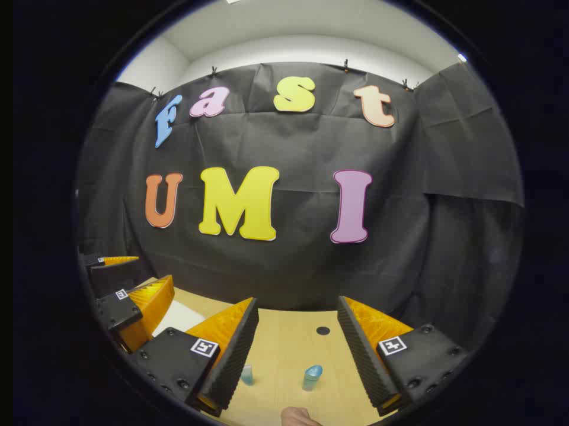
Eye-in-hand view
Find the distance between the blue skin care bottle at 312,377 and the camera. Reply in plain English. I'd estimate 0.337 m.
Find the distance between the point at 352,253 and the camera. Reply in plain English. I'd estimate 0.734 m.
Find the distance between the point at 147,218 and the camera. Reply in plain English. I'd estimate 0.837 m.
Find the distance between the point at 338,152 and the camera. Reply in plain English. I'd estimate 0.725 m.
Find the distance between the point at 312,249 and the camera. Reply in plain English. I'd estimate 0.732 m.
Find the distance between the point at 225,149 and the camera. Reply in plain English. I'd estimate 0.768 m.
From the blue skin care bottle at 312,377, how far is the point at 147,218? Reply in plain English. 1.052 m or so.
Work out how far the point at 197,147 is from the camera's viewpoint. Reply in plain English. Close to 0.800 m.
